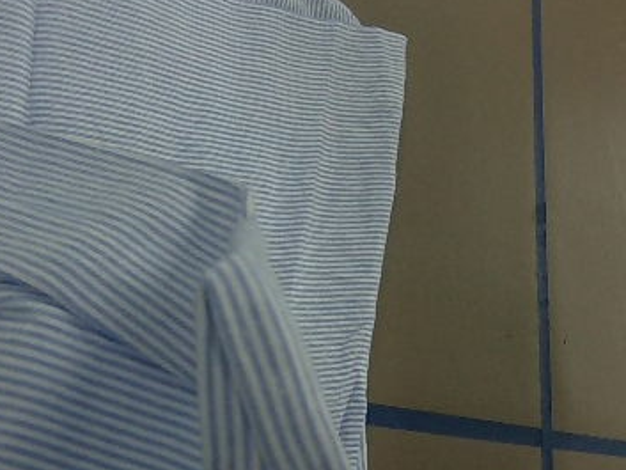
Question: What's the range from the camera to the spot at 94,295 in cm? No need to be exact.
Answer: ~24 centimeters.

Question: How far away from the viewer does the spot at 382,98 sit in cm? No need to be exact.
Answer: ~40 centimeters.

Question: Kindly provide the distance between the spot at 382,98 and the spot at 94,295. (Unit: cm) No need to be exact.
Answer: ~20 centimeters.

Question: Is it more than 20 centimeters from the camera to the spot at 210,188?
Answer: Yes.

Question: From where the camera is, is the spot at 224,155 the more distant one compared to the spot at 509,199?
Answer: No.

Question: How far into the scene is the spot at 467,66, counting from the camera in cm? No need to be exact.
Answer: ~48 centimeters.

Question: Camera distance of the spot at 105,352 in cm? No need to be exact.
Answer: ~25 centimeters.

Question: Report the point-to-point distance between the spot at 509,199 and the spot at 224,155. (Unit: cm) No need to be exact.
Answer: ~21 centimeters.

